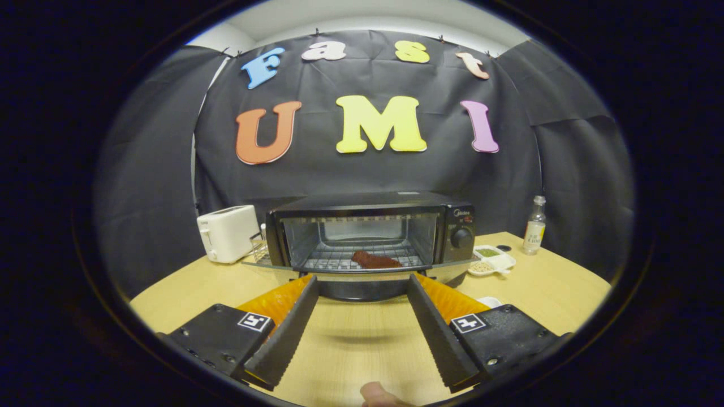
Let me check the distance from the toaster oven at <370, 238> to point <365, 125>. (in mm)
approximately 488 mm
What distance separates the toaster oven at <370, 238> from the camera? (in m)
approximately 0.502 m
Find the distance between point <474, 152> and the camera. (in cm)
approximately 65.9 cm
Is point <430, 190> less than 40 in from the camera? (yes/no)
yes
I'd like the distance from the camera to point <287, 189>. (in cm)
approximately 65.2 cm
